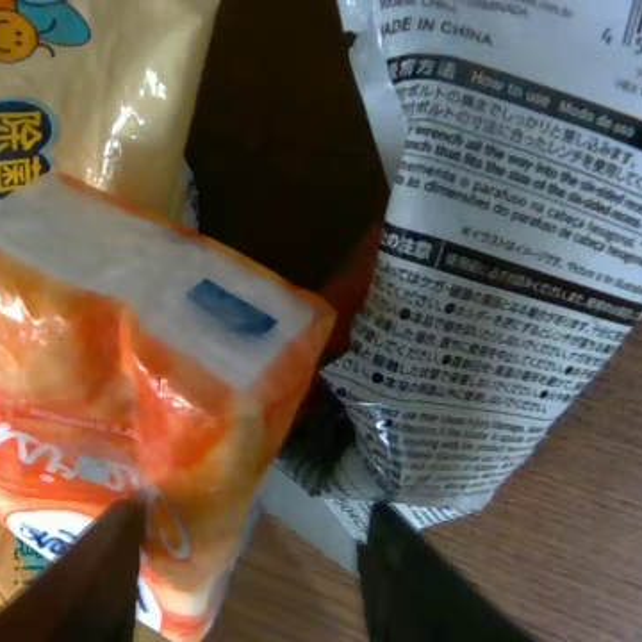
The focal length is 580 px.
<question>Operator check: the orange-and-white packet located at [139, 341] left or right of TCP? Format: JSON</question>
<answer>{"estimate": "left"}</answer>
